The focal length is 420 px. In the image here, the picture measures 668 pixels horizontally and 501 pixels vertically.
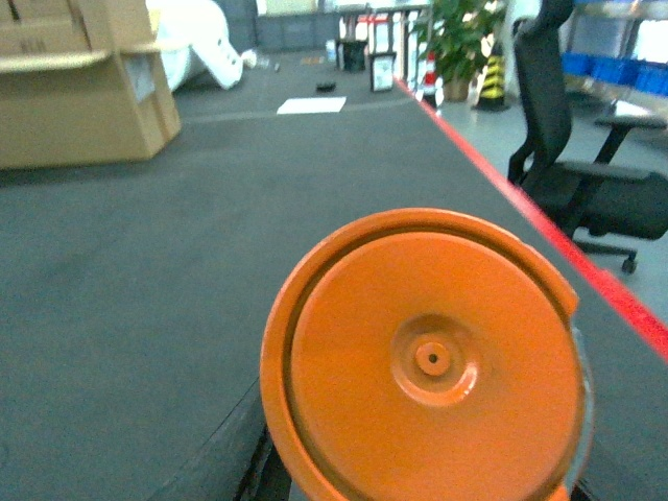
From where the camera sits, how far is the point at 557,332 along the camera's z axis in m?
0.065

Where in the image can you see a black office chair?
(611, 199)

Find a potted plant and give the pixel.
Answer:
(455, 41)

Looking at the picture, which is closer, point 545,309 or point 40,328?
point 545,309

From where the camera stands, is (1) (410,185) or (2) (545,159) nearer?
(1) (410,185)

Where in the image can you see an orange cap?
(428, 359)

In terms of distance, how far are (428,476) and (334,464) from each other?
1.5 centimetres

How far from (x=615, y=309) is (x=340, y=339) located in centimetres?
53.7

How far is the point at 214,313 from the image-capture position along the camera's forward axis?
529 mm

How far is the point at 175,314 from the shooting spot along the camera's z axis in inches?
20.92

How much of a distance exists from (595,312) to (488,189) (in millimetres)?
368

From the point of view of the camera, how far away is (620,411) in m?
0.379

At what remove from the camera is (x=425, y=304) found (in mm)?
66

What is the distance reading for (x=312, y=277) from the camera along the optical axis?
66 mm

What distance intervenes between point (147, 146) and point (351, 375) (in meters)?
1.124

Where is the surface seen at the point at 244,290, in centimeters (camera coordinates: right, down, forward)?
(-13.0, 4.1, 56.7)

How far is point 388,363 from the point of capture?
66mm

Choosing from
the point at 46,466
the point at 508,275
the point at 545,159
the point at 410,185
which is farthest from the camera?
the point at 545,159

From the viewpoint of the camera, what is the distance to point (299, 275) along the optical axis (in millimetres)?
67

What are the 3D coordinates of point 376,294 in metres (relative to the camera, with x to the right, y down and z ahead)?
(0.006, 0.005, 0.066)
